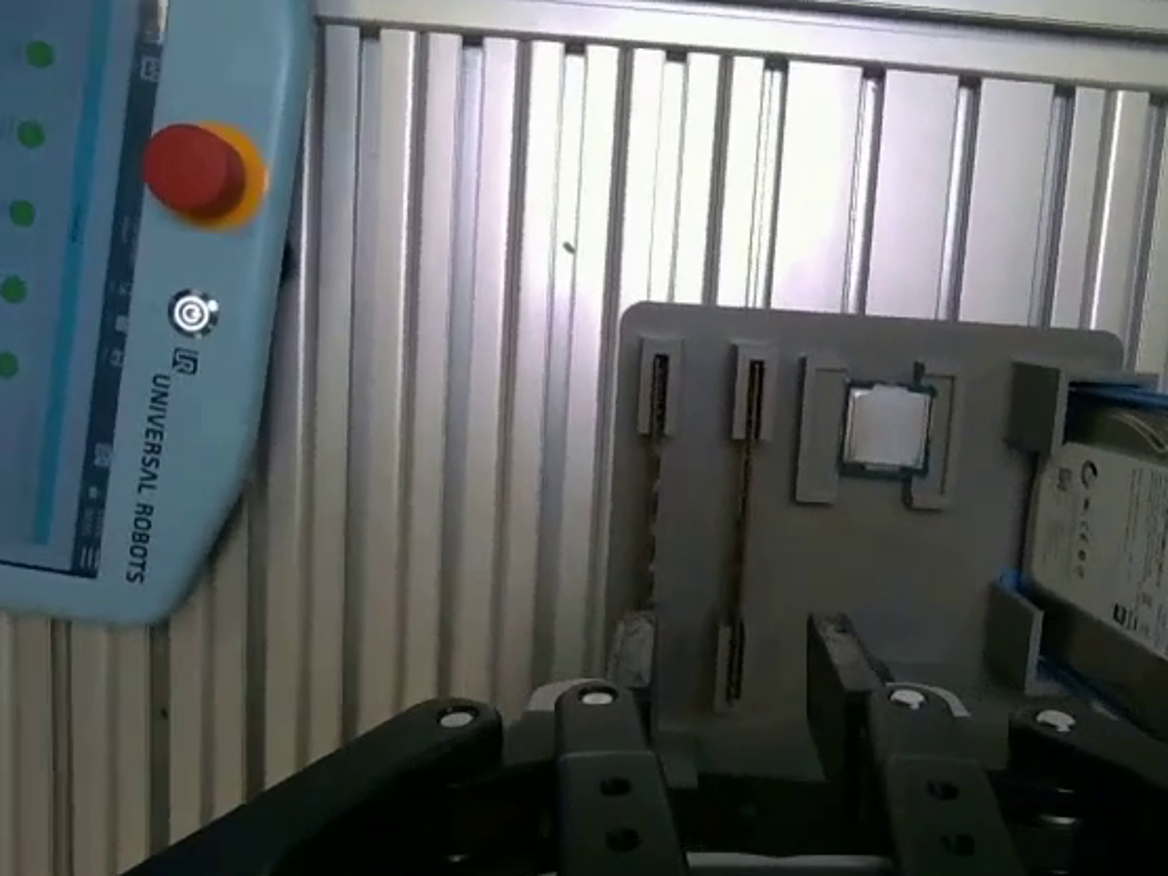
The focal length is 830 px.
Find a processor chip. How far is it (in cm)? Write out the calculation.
Pixel: (889, 427)
Edges: (884, 472), (890, 386)
Apparent size = sqrt((890 - 884)^2 + (472 - 386)^2) = 86 px
Real size: about 3.4 cm
Depth = focal length * real size / apparent size = 830 * 3.4 / 86 = 32.8 cm
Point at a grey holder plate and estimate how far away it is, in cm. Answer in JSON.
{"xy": [841, 591], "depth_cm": 34.3}
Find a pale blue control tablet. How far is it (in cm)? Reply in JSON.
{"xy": [127, 253], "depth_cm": 29.5}
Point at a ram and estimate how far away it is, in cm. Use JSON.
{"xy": [738, 511], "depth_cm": 33.6}
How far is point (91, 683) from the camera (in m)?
0.34
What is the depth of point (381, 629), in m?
0.34
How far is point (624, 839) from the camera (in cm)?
8.3
